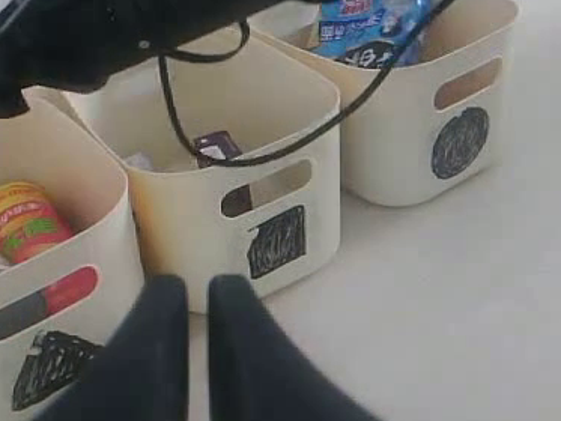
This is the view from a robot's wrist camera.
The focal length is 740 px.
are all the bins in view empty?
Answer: no, there are things inside them.
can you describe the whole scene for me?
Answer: three cream-colored bins with handle cutouts sit on a pale surface, each with a scribbled black shape on the front. they hold things like a red and yellow container, a dark packet and a blue bag. a dark arm and cable cross the top, and blurry dark gripper fingers show at the bottom.
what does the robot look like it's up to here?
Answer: it seems to be sorting items into separate bins marked with different black shapes.
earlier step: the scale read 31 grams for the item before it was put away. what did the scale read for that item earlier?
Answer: it read 31 grams.
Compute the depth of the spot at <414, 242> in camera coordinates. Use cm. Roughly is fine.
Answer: about 62 cm
